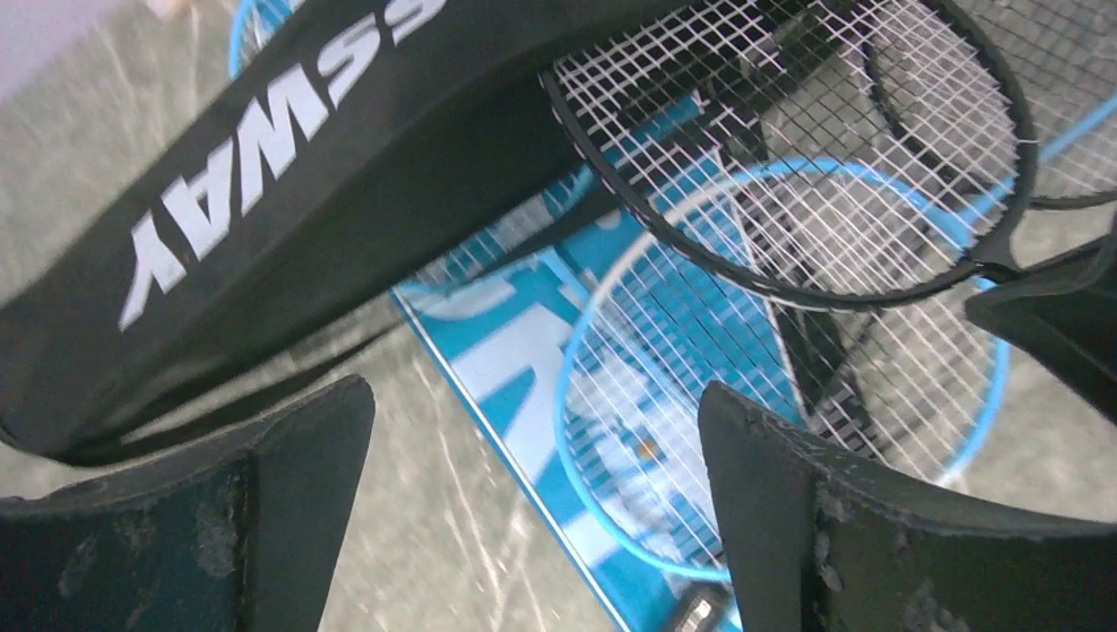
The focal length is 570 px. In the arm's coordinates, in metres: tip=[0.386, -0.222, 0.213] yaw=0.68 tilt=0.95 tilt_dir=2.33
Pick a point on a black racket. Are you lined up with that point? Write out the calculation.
Black racket: at (777, 82)
Going straight down, the gripper lands at: (578, 367)
Gap right in the image ≈ 0.113 m
Gap up in the image ≈ 0.166 m
Image right, in the arm's axes = (cos(yaw), sin(yaw)) = (cos(0.68), sin(0.68)) = (0.778, 0.629)
Image up, in the arm's axes = (-sin(yaw), cos(yaw)) = (-0.629, 0.778)
Move = gap right × image right + gap up × image up = 0.113 × (0.778, 0.629) + 0.166 × (-0.629, 0.778) = (-0.017, 0.200) m
New position = tip + move = (0.386, -0.222) + (-0.017, 0.200) = (0.369, -0.022) m
Distance to move = √((-0.017)² + 0.200²) = 0.201 m
Lined up (within 0.02 m)? 0.201 ≥ 0.02, so no
